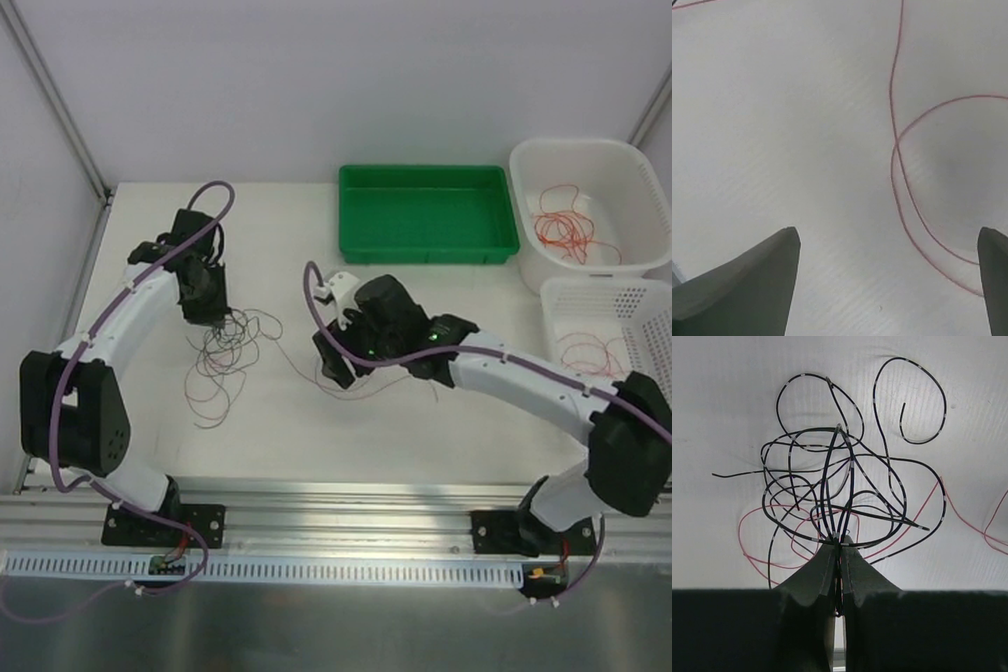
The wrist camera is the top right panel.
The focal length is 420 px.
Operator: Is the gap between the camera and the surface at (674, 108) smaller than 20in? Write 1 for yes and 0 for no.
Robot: 1
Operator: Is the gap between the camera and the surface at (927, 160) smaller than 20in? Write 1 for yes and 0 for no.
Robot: 1
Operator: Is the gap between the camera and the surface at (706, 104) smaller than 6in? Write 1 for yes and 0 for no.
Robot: 0
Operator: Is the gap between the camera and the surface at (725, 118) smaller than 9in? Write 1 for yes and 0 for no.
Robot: 0
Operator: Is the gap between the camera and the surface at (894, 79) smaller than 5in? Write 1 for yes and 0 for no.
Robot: 0
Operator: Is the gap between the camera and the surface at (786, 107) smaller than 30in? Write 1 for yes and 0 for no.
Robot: 1
